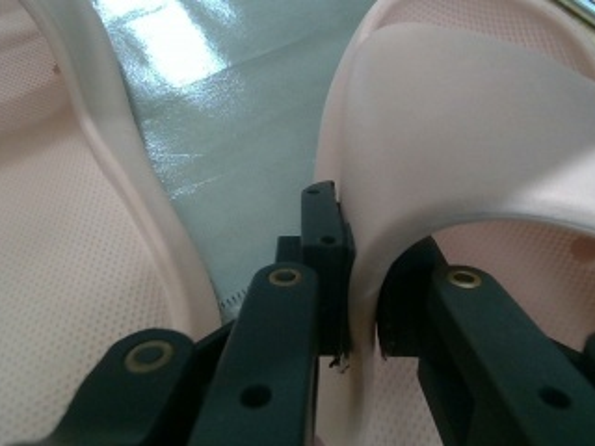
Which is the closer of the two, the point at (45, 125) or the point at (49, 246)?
the point at (49, 246)

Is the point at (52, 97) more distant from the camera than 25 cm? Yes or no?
no

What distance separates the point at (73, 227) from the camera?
roughly 13.6 cm

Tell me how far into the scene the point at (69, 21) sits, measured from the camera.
roughly 16.4 cm

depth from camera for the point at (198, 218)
roughly 17.1 cm

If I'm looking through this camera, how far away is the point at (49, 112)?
roughly 16.7 cm

